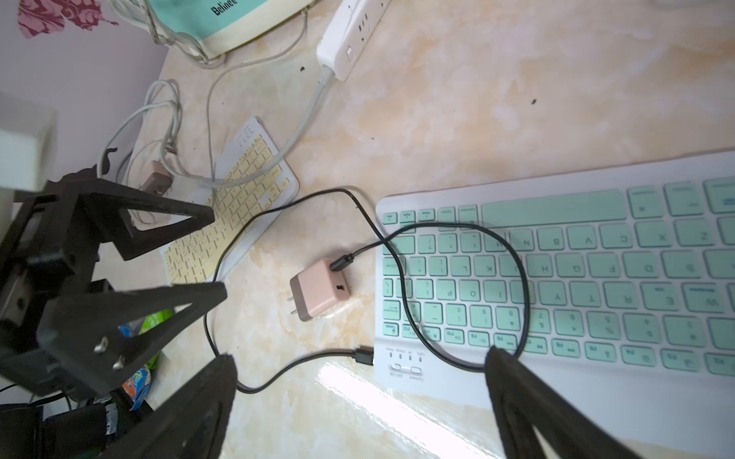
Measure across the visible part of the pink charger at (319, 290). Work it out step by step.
Real size ≈ 5.2 cm
Endpoints: (296, 305), (344, 275)
Size in the image = sqrt((344 - 296)^2 + (305 - 275)^2) = 57 px
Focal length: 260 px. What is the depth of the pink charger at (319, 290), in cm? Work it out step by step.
Distance from the camera = focal length * real size / size in the image = 260 * 5.2 / 57 = 23.7 cm
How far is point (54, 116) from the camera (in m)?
0.48
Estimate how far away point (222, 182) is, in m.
0.36
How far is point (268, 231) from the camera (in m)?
0.31
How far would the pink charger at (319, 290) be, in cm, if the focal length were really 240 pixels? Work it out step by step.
Distance from the camera = focal length * real size / size in the image = 240 * 5.2 / 57 = 21.9 cm
